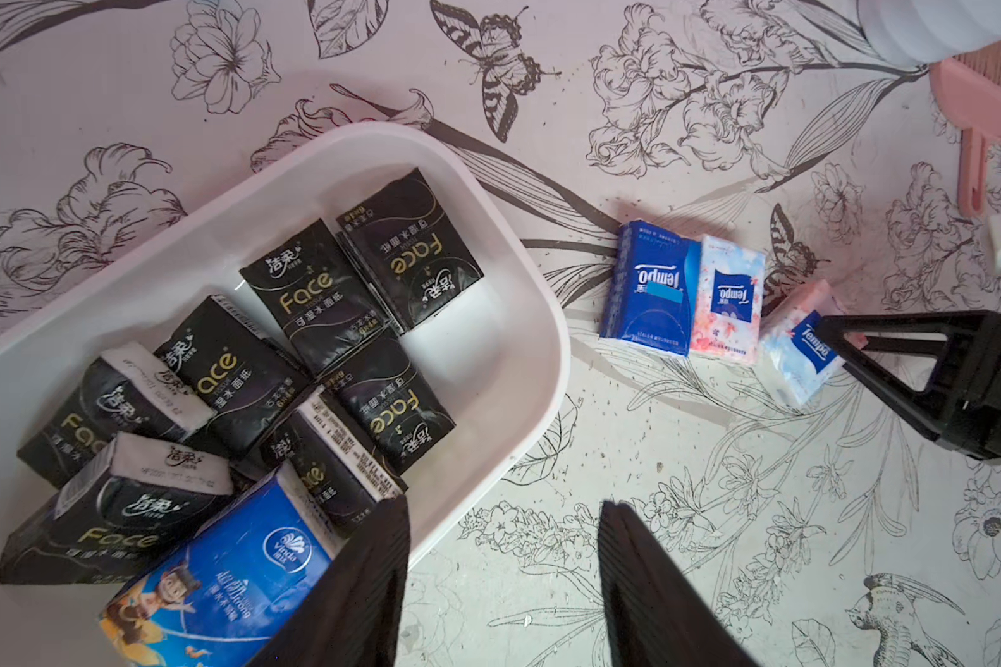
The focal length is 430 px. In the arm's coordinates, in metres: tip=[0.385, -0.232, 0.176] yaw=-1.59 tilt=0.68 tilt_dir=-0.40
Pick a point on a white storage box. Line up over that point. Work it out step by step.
White storage box: at (491, 350)
Going straight down, the gripper lands at: (434, 427)
Error right in the picture ≈ 0.036 m
Error up in the picture ≈ 0.038 m
Picture right, in the arm's axes = (cos(yaw), sin(yaw)) = (cos(-1.59), sin(-1.59)) = (-0.019, -1.000)
Picture up, in the arm's axes = (-sin(yaw), cos(yaw)) = (1.000, -0.019)
Move = error right × picture right + error up × picture up = 0.036 × (-0.019, -1.000) + 0.038 × (1.000, -0.019) = (0.037, -0.037) m
Target = tip + move = (0.385, -0.232) + (0.037, -0.037) = (0.422, -0.269) m
Distance to move = √(0.037² + (-0.037)²) = 0.052 m
Lined up already (within 0.02 m)? 0.052 ≥ 0.02, so no
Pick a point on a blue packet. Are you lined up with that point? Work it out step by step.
Blue packet: at (650, 303)
Going straight down, the gripper lands at: (434, 427)
Error right in the picture ≈ 0.127 m
Error up in the picture ≈ 0.063 m
Picture right, in the arm's axes = (cos(yaw), sin(yaw)) = (cos(-1.59), sin(-1.59)) = (-0.019, -1.000)
Picture up, in the arm's axes = (-sin(yaw), cos(yaw)) = (1.000, -0.019)
Move = error right × picture right + error up × picture up = 0.127 × (-0.019, -1.000) + 0.063 × (1.000, -0.019) = (0.061, -0.128) m
Target = tip + move = (0.385, -0.232) + (0.061, -0.128) = (0.446, -0.360) m
Distance to move = √(0.061² + (-0.128)²) = 0.142 m
Lined up (within 0.02 m)? 0.142 ≥ 0.02, so no
